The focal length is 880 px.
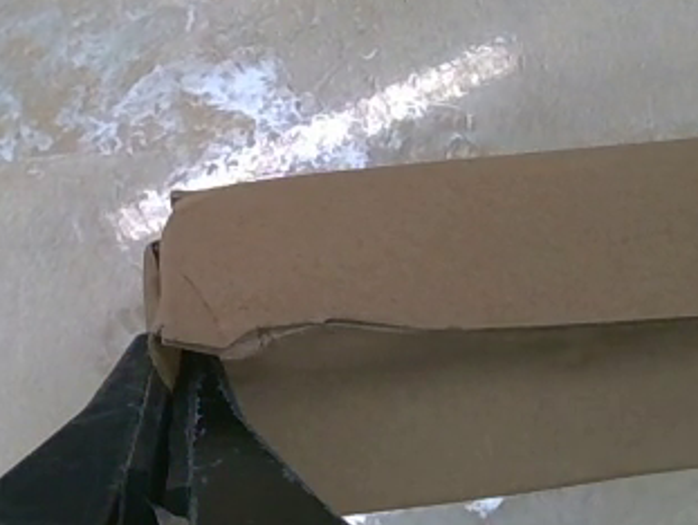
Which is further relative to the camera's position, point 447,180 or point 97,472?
point 447,180

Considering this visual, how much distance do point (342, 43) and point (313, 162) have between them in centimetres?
3.6

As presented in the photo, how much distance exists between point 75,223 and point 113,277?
0.73 inches

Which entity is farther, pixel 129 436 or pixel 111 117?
pixel 111 117

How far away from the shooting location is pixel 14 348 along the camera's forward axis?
0.231 metres

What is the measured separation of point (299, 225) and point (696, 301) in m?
0.065

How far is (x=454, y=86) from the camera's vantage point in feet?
0.849

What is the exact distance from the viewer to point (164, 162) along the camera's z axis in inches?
9.53

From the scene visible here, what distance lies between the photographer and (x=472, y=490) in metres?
0.246

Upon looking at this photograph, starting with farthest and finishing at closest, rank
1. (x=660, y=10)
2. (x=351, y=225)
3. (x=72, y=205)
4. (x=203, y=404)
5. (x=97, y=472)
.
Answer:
1. (x=660, y=10)
2. (x=72, y=205)
3. (x=351, y=225)
4. (x=203, y=404)
5. (x=97, y=472)

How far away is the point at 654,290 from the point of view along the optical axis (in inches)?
5.89

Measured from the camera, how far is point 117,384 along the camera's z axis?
118mm

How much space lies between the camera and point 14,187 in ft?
0.767

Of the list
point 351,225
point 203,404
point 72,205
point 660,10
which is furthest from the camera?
point 660,10

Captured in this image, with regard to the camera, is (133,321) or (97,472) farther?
(133,321)

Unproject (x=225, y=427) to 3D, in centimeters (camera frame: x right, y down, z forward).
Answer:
(-1.5, 1.9, 10.4)

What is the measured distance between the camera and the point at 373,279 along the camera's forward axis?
0.141 metres

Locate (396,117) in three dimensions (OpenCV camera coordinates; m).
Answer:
(0.013, -0.042, 0.255)

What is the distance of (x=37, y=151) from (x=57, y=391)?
67mm

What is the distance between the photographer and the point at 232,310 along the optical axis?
134 mm

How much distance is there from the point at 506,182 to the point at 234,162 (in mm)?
108

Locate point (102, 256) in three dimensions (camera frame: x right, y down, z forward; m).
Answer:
(-0.069, -0.001, 0.237)

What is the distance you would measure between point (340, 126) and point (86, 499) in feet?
0.600
